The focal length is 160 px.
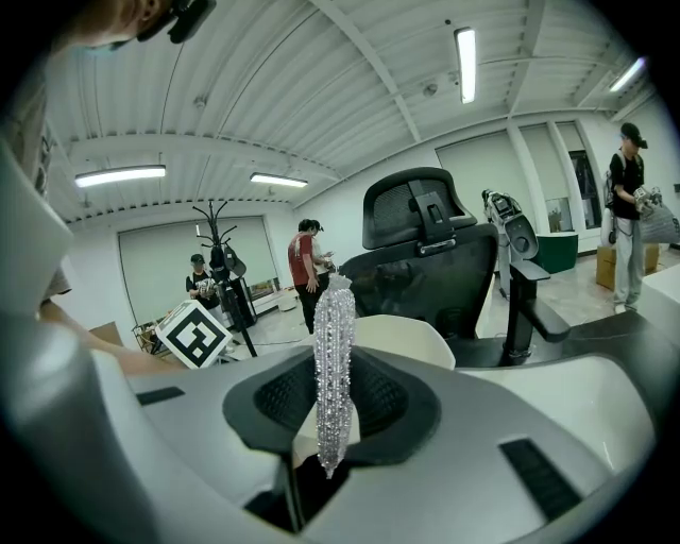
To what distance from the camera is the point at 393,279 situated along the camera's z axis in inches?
16.95

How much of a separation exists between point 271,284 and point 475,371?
4504mm

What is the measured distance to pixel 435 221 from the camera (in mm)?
327

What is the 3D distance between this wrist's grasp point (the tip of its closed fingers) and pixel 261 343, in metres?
2.61

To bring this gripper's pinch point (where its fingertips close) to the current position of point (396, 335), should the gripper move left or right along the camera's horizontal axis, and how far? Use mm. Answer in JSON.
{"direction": "right", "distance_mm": 138}

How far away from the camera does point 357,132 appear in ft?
7.14

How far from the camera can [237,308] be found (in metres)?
1.21

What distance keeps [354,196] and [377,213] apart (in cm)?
356.7

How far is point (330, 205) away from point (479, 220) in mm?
3389

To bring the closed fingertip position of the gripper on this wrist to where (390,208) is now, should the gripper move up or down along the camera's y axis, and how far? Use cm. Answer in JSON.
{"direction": "up", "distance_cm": 21.9}

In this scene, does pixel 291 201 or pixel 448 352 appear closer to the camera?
pixel 448 352

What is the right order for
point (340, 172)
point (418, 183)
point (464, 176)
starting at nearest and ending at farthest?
1. point (418, 183)
2. point (464, 176)
3. point (340, 172)

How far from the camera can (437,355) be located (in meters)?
0.22

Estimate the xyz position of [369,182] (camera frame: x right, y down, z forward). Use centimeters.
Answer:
(67.4, -196.6, 333.6)

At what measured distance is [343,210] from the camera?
3.88m

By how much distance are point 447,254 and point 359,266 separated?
0.821ft

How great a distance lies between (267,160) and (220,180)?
1081 millimetres

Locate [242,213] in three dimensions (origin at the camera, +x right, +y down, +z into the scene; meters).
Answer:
(-2.394, -1.385, 3.498)

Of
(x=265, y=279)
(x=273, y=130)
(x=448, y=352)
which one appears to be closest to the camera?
(x=448, y=352)

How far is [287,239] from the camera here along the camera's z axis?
171.60 inches

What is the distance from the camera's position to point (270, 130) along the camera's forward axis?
5.475 feet

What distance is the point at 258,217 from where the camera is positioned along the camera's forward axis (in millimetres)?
3982

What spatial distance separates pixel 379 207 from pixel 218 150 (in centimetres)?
240.8

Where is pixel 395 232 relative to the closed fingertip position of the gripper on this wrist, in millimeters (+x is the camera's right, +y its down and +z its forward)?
(151, -147, 286)

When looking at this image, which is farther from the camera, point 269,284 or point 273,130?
point 269,284

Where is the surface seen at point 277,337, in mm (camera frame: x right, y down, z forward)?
(-957, 1065, 2285)

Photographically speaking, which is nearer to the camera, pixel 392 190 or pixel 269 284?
pixel 392 190
